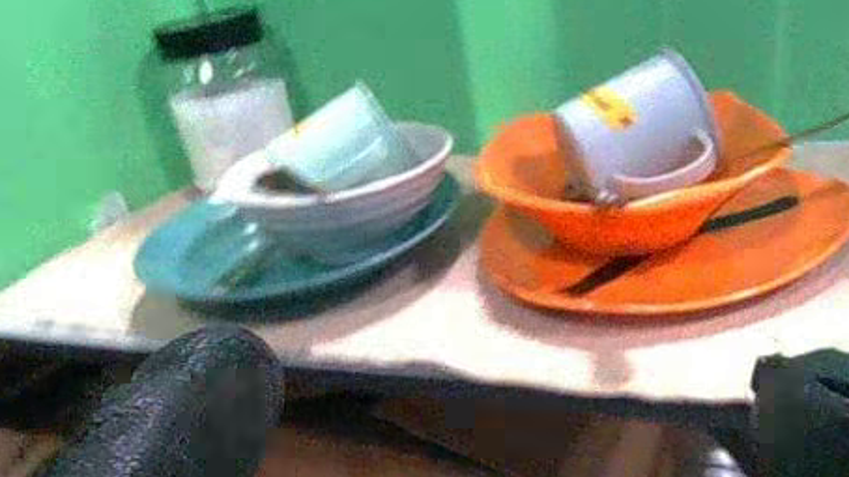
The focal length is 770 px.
How far from the camera would you say the white cup seen at (629, 130) is?
Roughly 43.0 centimetres.
Tell me how wide the white cup seen at (629, 130) is.
It's about 8.5 centimetres across.
